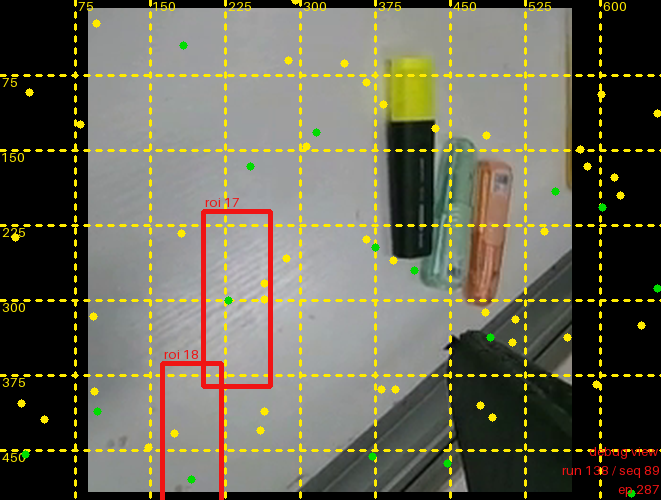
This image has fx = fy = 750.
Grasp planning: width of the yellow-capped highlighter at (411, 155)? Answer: Roughly 1.0 inches.
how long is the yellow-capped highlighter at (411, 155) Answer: My estimate is 4.1 inches.
